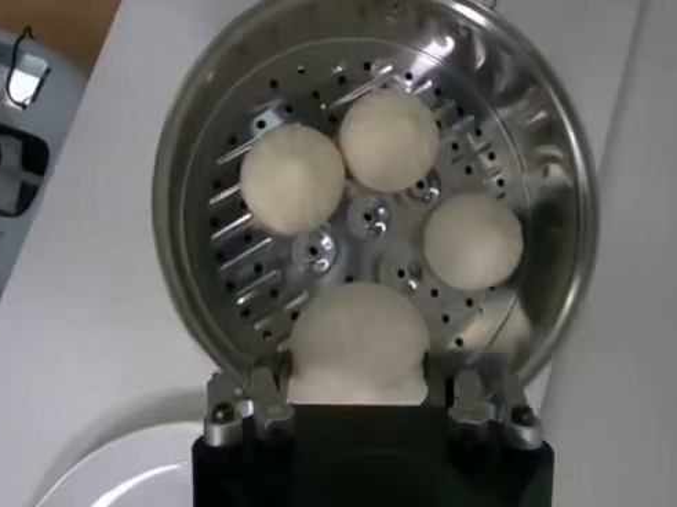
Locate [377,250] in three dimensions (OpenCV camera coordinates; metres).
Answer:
(0.030, -0.003, 0.364)

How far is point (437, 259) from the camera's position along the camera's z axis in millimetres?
352

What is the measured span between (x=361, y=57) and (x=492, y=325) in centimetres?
24.3

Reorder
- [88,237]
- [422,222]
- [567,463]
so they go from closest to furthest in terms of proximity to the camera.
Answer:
[422,222] → [88,237] → [567,463]

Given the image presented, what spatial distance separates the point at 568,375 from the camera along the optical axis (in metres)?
0.547

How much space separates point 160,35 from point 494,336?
1.522ft

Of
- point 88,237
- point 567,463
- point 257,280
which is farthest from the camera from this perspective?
point 567,463

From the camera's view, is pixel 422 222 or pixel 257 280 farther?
pixel 422 222

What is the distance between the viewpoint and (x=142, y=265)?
47.2 centimetres

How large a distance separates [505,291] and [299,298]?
0.561ft

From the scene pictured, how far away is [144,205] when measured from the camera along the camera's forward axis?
0.478 metres

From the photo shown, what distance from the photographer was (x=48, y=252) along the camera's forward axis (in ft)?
1.496

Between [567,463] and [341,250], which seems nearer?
[341,250]

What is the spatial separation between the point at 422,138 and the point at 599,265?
369 mm

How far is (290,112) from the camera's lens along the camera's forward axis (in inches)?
14.04

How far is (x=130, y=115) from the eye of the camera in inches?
19.08

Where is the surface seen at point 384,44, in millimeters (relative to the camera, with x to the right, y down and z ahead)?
(36, -165, 363)

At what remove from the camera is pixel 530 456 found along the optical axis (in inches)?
5.58

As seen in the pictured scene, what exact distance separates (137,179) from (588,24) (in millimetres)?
603

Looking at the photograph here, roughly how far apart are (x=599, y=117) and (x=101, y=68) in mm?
604

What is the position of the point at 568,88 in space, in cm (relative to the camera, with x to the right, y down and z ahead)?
(29.8, -21.3, 59.3)

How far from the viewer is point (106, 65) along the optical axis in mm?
486

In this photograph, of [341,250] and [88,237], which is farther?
[88,237]
